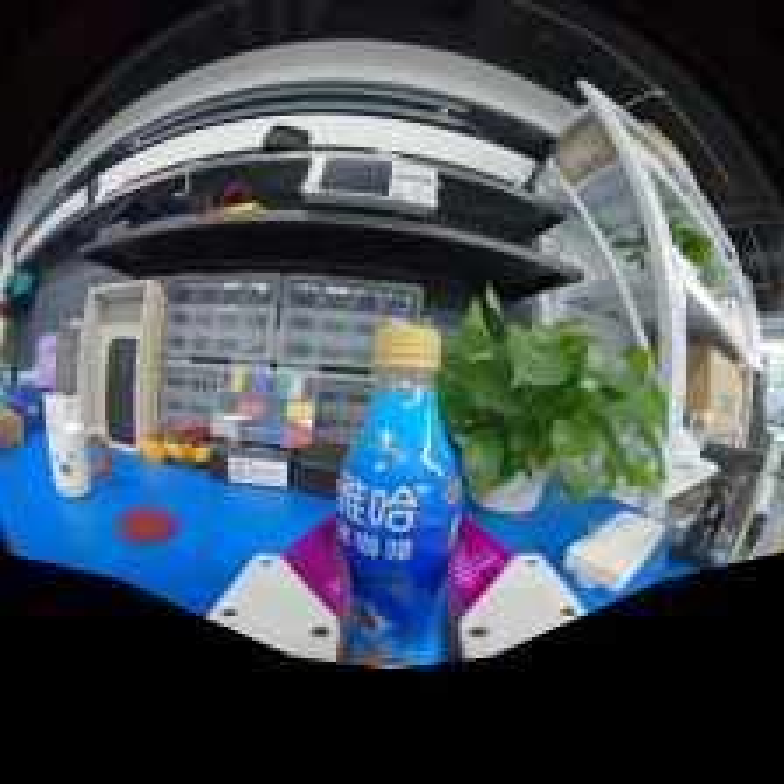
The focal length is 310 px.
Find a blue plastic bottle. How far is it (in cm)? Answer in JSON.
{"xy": [397, 509], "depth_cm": 9.3}
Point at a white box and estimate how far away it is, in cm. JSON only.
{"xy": [617, 551], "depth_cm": 23.3}
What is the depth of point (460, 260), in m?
0.569
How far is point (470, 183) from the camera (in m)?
0.561
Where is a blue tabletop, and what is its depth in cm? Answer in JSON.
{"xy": [211, 526], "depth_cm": 29.5}
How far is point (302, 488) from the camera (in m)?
0.452
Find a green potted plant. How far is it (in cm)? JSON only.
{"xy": [533, 393], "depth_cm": 32.4}
